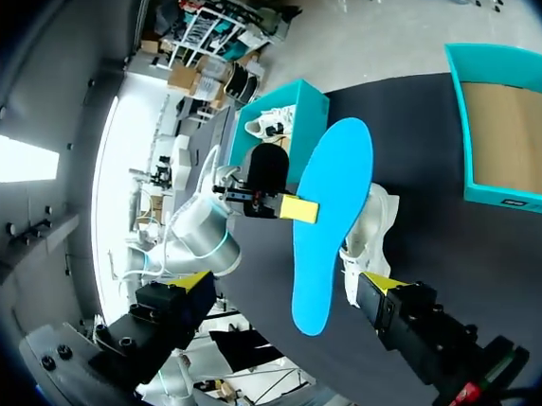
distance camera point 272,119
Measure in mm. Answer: From the lens, point 272,119 is about 659 millimetres away.
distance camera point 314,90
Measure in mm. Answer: From the lens, point 314,90 is about 530 millimetres away.
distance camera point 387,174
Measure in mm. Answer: From the lens, point 387,174 is about 417 millimetres away.
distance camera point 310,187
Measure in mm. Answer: From the lens, point 310,187 is about 218 millimetres away.
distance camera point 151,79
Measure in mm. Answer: From the lens, point 151,79 is about 3361 millimetres away.
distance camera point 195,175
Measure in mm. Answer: From the lens, point 195,175 is about 1710 millimetres away.
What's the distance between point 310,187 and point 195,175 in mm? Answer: As the crow flies, point 310,187 to point 195,175 is 1677 millimetres.
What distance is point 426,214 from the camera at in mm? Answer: The estimated depth of point 426,214 from the camera is 331 millimetres.
